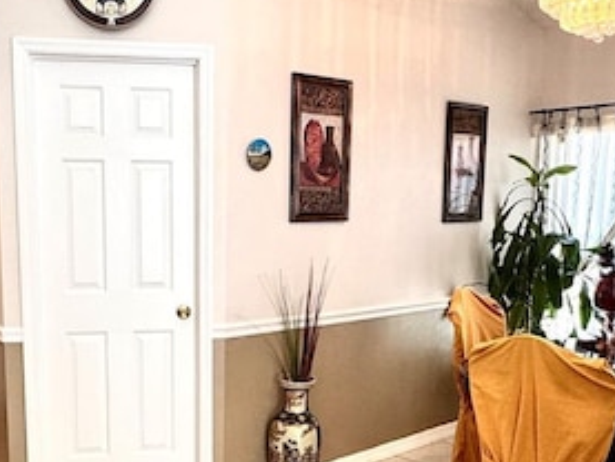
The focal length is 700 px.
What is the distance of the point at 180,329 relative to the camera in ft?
10.4

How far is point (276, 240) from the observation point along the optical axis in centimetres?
340

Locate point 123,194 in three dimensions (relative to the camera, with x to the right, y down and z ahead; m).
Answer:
(-0.82, -0.16, 3.08)

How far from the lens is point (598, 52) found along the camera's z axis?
15.6ft

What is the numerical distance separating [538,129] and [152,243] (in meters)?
3.01

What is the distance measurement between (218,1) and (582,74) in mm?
2735

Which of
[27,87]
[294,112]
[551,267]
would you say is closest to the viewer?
[27,87]

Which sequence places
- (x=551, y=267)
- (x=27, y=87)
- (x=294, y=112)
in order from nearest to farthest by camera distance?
(x=27, y=87), (x=294, y=112), (x=551, y=267)

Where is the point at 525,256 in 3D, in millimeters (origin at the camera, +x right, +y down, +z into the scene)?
(1315, 169, 4475)

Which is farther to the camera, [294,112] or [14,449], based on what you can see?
[294,112]

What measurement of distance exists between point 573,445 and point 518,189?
2957 millimetres

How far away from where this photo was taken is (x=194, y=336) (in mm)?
3182

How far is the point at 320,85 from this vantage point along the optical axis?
11.7 ft

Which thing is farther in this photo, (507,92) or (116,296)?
(507,92)

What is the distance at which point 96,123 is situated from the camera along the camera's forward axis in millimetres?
3033

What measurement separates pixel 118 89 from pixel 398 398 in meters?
2.33

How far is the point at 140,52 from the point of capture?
119 inches

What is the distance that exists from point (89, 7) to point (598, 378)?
2.38 metres

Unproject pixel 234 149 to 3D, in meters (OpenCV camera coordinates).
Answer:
(-0.34, -0.36, 3.21)

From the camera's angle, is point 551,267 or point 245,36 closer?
point 245,36

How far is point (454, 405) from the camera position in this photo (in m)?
4.52

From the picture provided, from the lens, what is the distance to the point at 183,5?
310 centimetres

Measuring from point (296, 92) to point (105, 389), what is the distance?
166 centimetres
